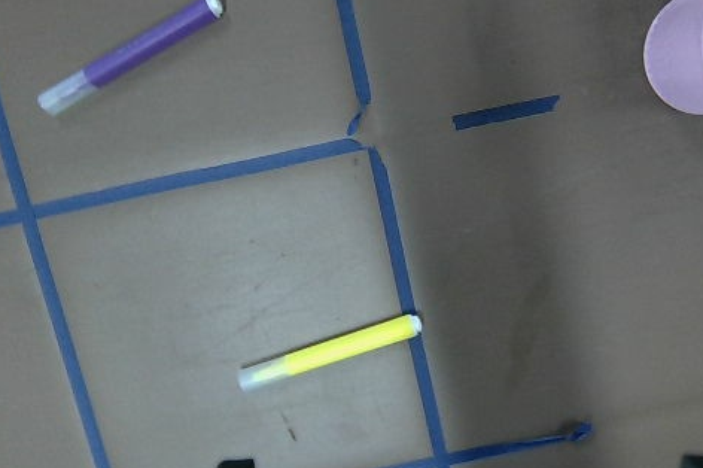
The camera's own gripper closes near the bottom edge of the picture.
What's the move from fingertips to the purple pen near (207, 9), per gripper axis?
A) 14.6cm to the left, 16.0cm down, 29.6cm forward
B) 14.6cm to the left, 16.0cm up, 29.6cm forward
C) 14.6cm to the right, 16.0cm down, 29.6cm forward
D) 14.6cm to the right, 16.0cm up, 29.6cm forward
B
